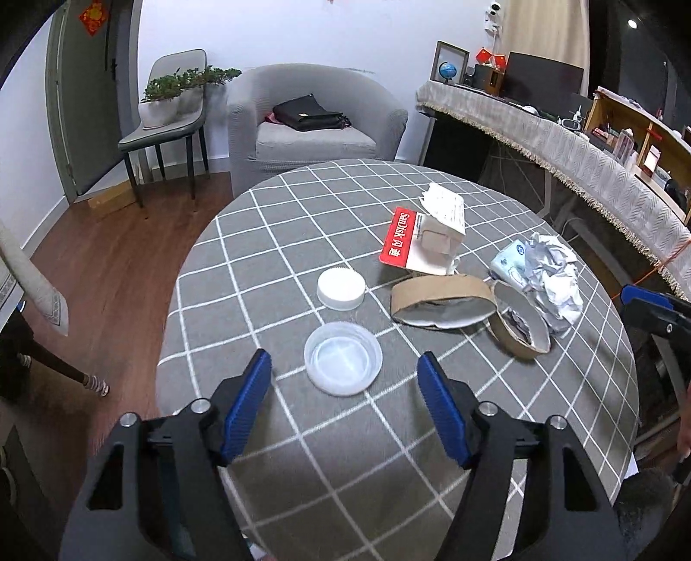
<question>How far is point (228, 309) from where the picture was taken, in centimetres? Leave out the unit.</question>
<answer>15.3</answer>
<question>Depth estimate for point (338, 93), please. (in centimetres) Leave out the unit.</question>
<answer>108.2</answer>
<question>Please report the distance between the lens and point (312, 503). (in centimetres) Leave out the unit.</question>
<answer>8.7</answer>
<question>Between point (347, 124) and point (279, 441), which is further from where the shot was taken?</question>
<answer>point (347, 124)</answer>
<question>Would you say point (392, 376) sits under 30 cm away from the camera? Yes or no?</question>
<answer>yes</answer>
